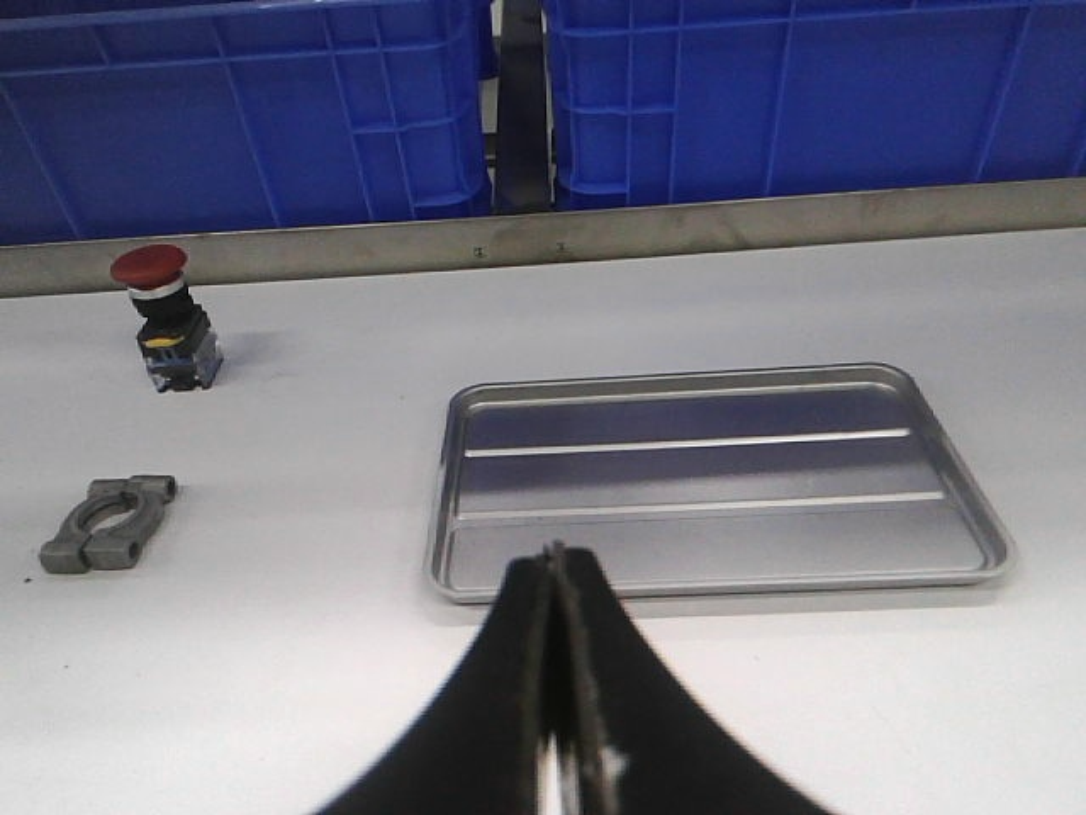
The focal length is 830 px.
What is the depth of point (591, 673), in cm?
8.2
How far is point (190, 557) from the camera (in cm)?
36.8
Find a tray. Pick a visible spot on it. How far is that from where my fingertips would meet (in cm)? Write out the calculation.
Where the fingertips would meet: pixel (554, 615), depth: about 11.7 cm
Tray: pixel (786, 479), depth: about 37.3 cm
Ahead = object depth - fingertip depth = 37.3 - 11.7 = 25.6 cm
Right of the fingertips: about 10.5 cm
Down from the fingertips: about 0.8 cm
Distance = sqrt(ahead^2 + right^2 + down^2) = sqrt(25.6^2 + 10.5^2 + 0.8^2) = 27.7 cm
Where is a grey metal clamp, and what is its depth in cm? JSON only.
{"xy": [80, 547], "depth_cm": 35.9}
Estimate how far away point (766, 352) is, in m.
0.45
